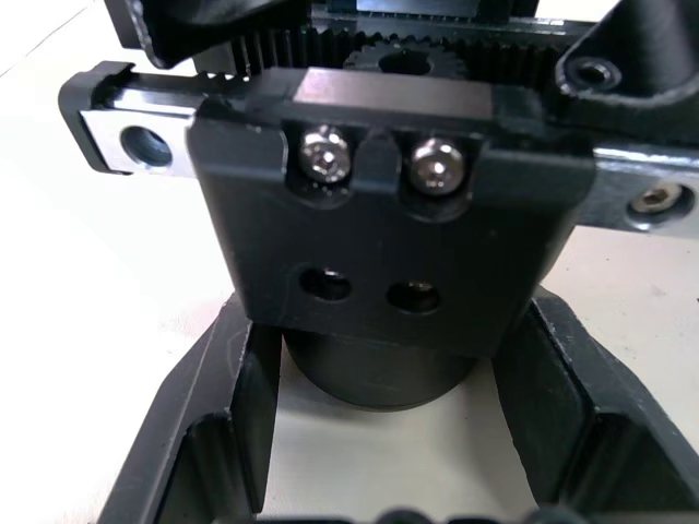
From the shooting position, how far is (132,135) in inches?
2.37

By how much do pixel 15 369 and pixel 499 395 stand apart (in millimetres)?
105

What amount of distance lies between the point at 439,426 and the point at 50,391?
0.273ft

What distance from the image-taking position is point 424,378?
0.077 metres

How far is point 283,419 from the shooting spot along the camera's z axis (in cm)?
8.9

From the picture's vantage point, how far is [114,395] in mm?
91

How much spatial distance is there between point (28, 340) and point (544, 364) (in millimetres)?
111

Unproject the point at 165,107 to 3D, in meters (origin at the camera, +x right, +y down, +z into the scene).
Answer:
(-0.024, -0.020, 0.056)

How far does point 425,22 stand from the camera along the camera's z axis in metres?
0.062

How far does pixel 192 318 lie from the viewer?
102mm

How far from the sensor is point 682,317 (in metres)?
0.099

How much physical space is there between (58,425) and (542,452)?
92mm

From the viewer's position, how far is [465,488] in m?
0.080

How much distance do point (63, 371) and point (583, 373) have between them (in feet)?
0.338

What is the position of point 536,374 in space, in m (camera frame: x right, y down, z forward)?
(0.030, 0.018, 0.067)

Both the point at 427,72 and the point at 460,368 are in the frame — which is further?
the point at 460,368

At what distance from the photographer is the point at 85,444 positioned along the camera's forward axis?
0.085 metres

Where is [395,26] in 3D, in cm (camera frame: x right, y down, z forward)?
(0.7, -3.2, 6.0)

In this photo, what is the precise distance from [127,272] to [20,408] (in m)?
0.037

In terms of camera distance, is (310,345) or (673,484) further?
(310,345)
